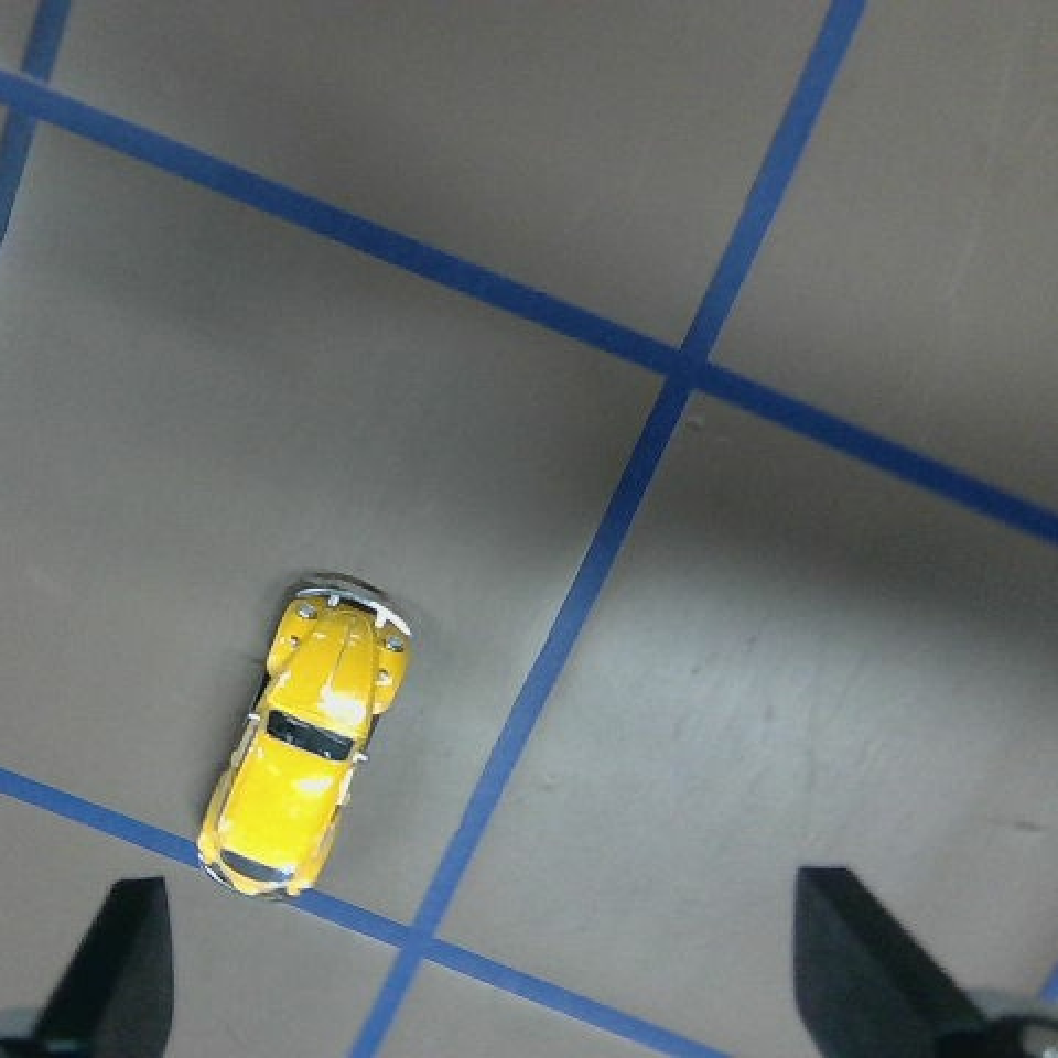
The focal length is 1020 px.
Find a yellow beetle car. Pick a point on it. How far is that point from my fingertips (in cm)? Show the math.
Where the fingertips would meet: pixel (473, 899), depth ≈ 16.0 cm
Yellow beetle car: pixel (340, 649), depth ≈ 35.4 cm
Ahead = object depth − fingertip depth = 35.4 − 16.0 = 19.4 cm
Right of the fingertips ≈ -3.1 cm
Down from the fingertips ≈ -1.7 cm
Straight-line distance = √(ahead² + right² + down²) = √(19.4² + (-3.1)² + (-1.7)²) = 19.7 cm
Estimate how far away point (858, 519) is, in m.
0.364
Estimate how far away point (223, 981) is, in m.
0.412
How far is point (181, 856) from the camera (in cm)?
40.1
